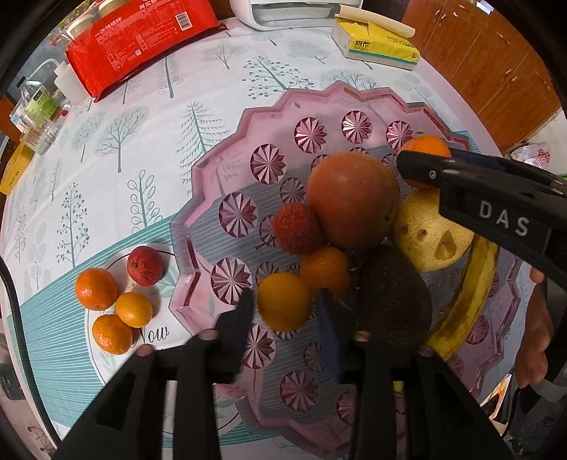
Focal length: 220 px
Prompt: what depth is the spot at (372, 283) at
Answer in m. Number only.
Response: 0.133

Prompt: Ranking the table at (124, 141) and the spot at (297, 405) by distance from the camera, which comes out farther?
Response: table at (124, 141)

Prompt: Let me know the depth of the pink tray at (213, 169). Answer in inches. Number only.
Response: 4.8

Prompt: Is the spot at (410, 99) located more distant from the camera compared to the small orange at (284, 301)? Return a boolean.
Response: True

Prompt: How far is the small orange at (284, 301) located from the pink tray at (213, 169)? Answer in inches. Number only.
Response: 3.4

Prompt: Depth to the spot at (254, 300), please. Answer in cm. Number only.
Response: 10.9

